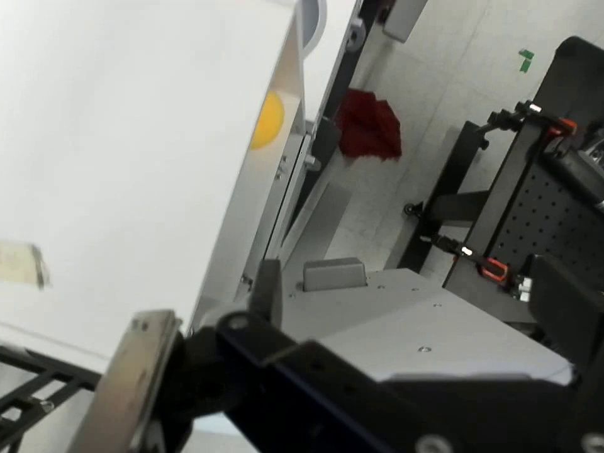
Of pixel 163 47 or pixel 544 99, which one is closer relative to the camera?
pixel 163 47

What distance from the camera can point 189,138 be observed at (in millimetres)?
283

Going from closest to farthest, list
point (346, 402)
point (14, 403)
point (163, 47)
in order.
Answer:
point (346, 402)
point (163, 47)
point (14, 403)

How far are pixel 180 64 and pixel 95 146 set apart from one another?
2.81 inches

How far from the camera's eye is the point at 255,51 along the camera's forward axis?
0.279 metres

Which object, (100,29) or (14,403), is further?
(14,403)

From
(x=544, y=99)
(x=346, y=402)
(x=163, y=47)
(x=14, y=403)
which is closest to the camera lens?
(x=346, y=402)

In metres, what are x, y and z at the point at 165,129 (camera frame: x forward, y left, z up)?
(0.284, 0.082, 0.058)

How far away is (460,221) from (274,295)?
3.661ft

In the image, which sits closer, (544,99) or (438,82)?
(544,99)

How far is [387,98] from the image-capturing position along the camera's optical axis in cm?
156.7

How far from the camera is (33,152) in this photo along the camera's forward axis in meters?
0.288

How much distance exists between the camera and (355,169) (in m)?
1.572

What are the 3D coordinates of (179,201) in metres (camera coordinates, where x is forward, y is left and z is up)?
(0.285, 0.074, 0.015)

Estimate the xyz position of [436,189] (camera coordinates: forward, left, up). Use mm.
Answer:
(1460, -433, 118)

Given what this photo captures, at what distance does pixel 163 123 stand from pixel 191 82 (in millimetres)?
30

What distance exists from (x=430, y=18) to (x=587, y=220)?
1049mm

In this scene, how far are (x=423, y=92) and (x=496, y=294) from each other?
37.79 inches

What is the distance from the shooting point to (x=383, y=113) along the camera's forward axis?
1.534 meters

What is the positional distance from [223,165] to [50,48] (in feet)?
0.413

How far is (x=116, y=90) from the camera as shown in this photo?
0.285 metres

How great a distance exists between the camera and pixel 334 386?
0.085m

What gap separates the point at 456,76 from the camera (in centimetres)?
155.5
